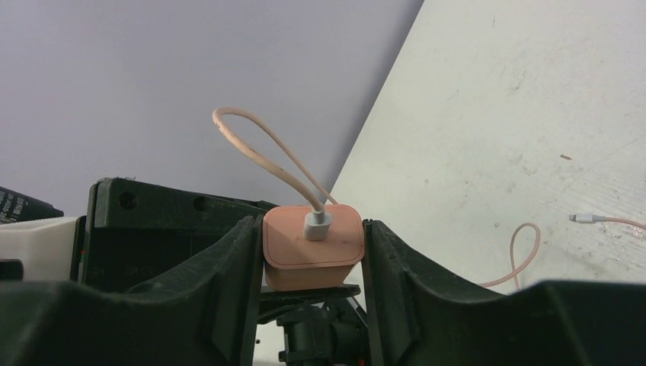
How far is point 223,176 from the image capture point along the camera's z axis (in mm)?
646

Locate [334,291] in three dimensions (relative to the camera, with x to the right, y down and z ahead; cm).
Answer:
(0.7, 5.4, 16.4)

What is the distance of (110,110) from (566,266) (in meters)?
0.658

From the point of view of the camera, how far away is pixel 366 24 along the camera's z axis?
0.651 meters

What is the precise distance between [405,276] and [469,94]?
0.506 metres

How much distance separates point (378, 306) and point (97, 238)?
124 mm

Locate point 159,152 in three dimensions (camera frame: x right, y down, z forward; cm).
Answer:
(-28.4, -5.2, 58.0)

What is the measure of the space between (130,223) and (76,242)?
0.029 m

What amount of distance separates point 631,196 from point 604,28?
0.204m

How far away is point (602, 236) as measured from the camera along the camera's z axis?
1.090ft

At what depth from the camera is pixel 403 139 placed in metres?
0.603

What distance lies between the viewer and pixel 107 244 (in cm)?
14.6

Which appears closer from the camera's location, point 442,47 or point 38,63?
point 38,63

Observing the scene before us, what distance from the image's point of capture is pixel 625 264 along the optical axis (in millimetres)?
312

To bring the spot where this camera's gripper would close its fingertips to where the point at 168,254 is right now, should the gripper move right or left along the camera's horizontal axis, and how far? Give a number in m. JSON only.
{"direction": "left", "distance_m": 0.074}

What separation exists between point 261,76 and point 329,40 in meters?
0.150

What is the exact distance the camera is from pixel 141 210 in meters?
0.148

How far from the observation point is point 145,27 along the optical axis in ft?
1.646

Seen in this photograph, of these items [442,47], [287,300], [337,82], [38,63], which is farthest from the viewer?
[337,82]

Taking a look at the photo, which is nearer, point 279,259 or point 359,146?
point 279,259

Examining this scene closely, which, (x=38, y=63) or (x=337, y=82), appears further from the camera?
(x=337, y=82)

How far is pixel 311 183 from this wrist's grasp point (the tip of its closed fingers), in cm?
58.4

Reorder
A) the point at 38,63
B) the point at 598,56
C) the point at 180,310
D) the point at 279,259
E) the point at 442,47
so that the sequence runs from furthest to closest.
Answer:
the point at 442,47 > the point at 38,63 > the point at 598,56 > the point at 279,259 > the point at 180,310

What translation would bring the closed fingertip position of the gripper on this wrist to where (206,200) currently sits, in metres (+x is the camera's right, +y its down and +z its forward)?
(-0.054, -0.009, 0.016)

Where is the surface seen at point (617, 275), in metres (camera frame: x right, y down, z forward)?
(0.286, 0.090, 0.315)

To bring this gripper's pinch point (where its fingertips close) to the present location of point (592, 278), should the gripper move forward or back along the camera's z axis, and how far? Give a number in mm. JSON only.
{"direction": "forward", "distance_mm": 180}

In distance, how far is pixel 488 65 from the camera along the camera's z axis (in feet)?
1.627
